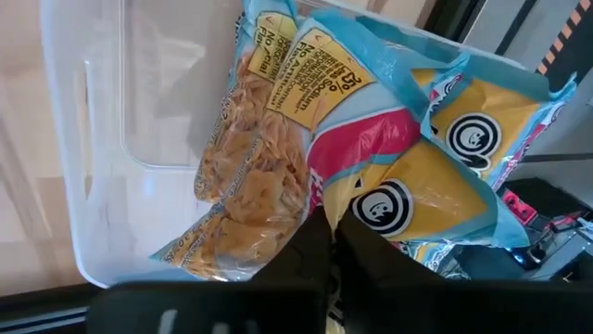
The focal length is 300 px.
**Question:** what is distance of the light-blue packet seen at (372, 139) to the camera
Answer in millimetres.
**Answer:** 102 mm

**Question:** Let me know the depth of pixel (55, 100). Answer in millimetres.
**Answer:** 149 mm

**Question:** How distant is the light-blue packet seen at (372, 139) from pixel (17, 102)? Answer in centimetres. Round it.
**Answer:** 17 cm

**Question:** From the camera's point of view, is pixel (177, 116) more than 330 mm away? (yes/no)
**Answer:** no

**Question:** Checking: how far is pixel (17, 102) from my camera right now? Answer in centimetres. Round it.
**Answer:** 14 cm

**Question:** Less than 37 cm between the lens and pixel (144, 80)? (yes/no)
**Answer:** yes

